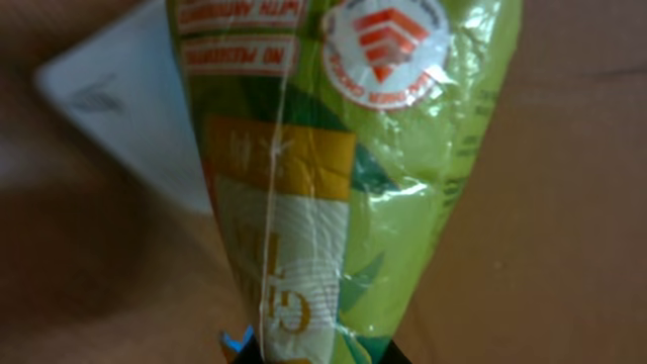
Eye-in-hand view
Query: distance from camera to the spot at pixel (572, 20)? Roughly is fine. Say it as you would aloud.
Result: One hundred sixty-one millimetres.
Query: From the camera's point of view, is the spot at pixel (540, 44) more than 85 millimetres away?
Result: Yes.
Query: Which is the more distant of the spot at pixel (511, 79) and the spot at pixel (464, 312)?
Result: The spot at pixel (464, 312).
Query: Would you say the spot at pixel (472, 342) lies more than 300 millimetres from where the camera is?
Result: Yes.
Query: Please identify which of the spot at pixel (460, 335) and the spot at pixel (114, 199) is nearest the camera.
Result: The spot at pixel (114, 199).
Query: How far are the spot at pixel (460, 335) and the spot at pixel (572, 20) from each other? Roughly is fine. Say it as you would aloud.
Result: Four hundred twenty-four millimetres.
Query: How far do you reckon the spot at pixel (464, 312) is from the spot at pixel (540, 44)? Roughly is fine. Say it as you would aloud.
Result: Three hundred forty-four millimetres.
